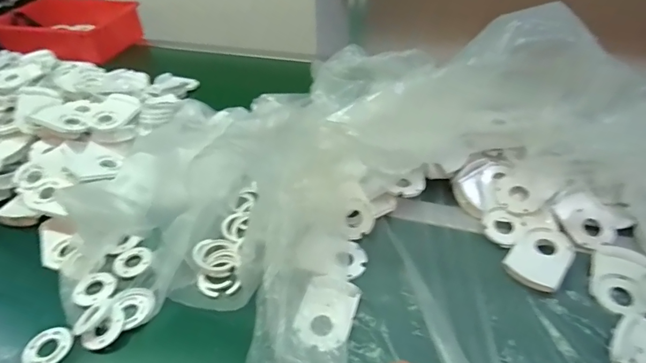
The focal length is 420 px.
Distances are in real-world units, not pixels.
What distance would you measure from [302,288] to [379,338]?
96mm

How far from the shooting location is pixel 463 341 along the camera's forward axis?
0.411 m

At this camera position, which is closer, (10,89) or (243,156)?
(243,156)

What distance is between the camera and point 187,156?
0.539m

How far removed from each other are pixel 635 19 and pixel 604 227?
6.261 feet

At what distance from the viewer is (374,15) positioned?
159.2 cm

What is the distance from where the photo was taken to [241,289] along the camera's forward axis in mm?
475

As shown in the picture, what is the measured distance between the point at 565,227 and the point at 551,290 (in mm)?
101

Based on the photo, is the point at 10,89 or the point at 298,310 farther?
the point at 10,89

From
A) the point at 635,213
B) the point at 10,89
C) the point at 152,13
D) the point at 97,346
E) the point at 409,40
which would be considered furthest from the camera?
the point at 409,40

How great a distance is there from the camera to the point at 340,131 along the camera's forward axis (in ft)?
1.381

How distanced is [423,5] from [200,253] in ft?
4.823

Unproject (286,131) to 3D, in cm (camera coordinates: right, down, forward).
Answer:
(-5.3, -7.1, 60.2)

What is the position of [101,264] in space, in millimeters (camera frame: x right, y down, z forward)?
(-271, 102, 512)

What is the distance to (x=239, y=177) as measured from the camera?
0.592 metres

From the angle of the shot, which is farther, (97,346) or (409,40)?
(409,40)

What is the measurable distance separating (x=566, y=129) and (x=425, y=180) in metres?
0.184

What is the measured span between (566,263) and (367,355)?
251mm

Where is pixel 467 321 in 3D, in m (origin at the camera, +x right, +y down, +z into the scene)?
(0.148, 0.143, 0.428)

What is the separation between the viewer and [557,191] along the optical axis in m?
0.528

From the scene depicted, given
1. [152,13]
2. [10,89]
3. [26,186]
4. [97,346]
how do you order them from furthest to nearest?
[152,13] → [10,89] → [26,186] → [97,346]

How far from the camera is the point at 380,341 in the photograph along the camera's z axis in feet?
1.389

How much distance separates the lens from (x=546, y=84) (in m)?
0.519
